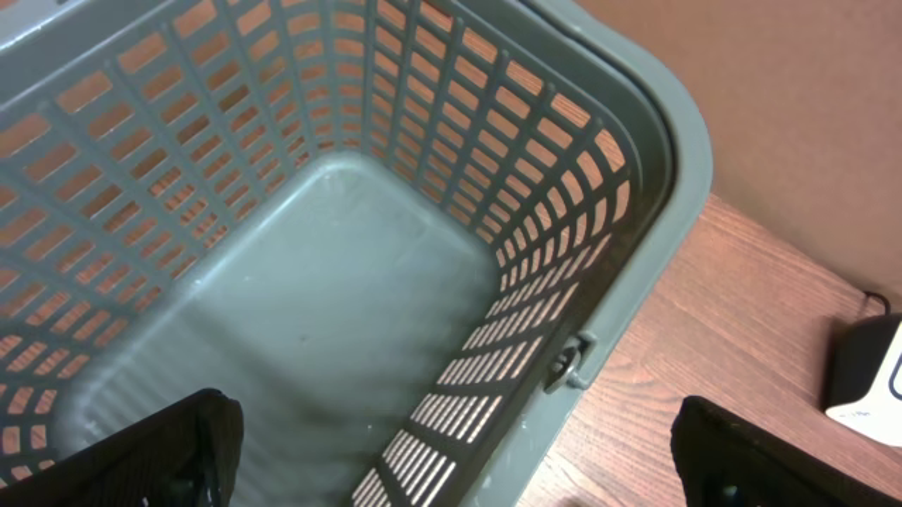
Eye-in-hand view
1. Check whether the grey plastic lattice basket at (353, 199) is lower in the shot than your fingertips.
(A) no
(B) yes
(A)
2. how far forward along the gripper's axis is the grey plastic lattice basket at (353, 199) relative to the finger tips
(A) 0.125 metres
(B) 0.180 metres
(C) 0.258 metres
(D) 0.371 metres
(D)
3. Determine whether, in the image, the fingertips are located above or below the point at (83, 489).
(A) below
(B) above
(B)
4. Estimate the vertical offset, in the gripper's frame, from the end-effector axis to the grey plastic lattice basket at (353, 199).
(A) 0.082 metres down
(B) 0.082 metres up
(A)
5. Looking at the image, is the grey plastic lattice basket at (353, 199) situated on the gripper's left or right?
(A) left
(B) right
(A)
